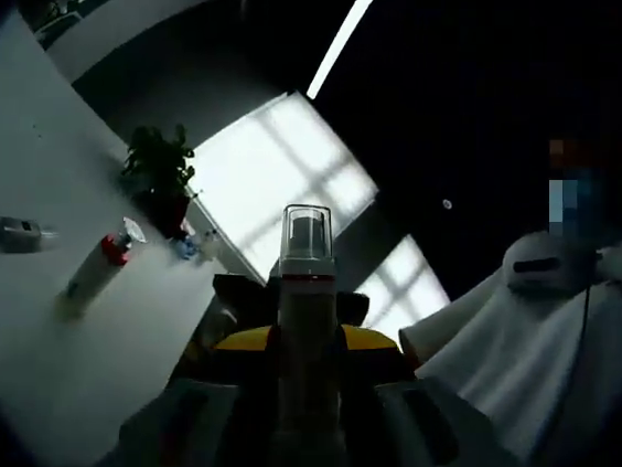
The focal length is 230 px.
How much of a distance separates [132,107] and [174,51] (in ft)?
3.289

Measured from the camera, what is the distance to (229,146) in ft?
7.724

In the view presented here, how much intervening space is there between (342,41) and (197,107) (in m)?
1.751

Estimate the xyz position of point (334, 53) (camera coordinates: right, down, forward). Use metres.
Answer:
(0.224, -1.578, 1.603)

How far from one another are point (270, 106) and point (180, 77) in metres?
1.267

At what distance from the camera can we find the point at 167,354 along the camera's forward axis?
343mm

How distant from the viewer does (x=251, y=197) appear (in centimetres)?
241.5

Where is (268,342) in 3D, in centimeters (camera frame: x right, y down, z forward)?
(-1.8, 4.7, 9.2)

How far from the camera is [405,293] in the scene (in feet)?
9.813

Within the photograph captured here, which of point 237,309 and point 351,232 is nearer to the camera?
point 237,309

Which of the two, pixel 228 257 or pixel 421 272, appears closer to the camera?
pixel 228 257

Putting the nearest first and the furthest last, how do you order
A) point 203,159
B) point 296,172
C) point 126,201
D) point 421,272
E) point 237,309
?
point 237,309, point 126,201, point 203,159, point 296,172, point 421,272

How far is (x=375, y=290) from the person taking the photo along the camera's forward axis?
2835mm

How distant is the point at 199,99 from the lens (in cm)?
217.5

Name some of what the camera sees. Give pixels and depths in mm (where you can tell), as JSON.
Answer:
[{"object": "white table", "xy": [24, 276]}, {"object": "pump bottle", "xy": [306, 287], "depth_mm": 109}]

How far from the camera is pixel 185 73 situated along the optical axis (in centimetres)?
208.7

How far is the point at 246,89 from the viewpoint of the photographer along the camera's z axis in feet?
7.765

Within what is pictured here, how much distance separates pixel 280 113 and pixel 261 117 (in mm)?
242
